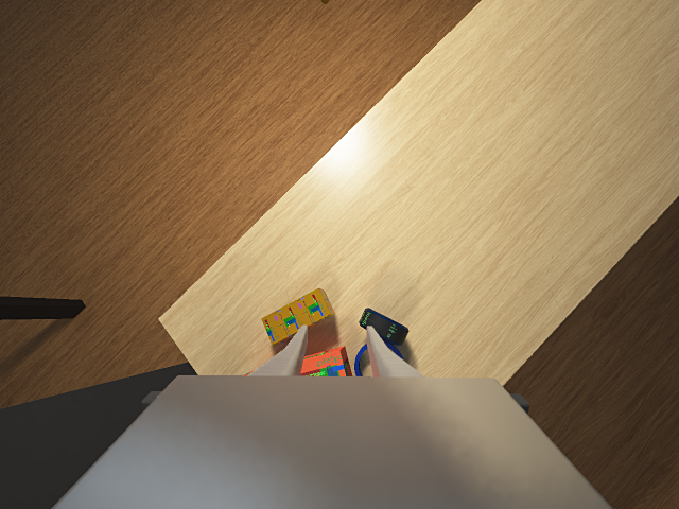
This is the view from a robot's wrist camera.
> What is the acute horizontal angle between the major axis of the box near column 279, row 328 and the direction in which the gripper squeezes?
28 deg.
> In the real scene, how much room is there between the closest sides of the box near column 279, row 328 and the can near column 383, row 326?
51 millimeters.
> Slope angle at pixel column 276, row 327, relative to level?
0 deg.
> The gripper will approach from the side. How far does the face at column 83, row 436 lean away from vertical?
0 deg.
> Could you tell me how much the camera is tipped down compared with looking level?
75 deg.
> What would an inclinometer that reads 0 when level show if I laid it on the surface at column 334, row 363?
0 deg.
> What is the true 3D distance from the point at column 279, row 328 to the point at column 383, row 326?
195 millimeters.
